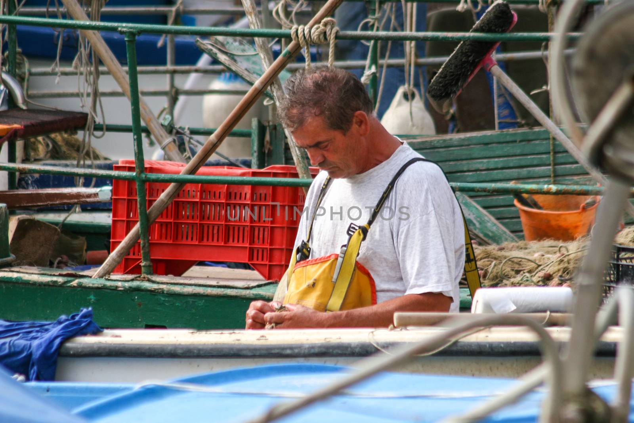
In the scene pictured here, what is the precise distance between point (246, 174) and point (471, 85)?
26.3 feet

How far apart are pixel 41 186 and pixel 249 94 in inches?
155

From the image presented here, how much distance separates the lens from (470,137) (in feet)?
28.6

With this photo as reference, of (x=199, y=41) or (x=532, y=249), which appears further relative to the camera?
(x=199, y=41)

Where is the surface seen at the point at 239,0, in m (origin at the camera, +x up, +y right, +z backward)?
(3.03, -1.11, -18.77)

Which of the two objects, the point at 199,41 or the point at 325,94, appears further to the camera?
the point at 199,41

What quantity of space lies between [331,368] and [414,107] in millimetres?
7008

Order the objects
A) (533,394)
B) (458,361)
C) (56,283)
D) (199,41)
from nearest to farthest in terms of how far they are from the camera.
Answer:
(533,394) → (458,361) → (56,283) → (199,41)

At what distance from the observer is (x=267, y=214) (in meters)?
6.64

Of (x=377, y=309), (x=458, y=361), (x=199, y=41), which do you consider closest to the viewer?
(x=458, y=361)

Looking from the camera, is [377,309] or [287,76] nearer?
[377,309]

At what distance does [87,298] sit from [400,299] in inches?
90.9

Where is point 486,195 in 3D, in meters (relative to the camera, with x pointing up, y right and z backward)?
(0.11, 1.13, -8.71)

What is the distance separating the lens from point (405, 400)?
125 inches

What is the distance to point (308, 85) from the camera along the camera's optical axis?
4.95m

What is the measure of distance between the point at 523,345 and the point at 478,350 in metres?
0.13

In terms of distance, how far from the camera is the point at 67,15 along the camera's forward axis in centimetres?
1071

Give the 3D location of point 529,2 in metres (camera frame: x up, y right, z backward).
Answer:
(1.19, 1.21, -7.46)

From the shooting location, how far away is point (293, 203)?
261 inches

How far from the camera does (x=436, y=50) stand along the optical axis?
1582 centimetres

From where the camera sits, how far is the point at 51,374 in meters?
4.24

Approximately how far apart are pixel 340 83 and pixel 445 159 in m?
3.96

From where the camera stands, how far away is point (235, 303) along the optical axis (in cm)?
623
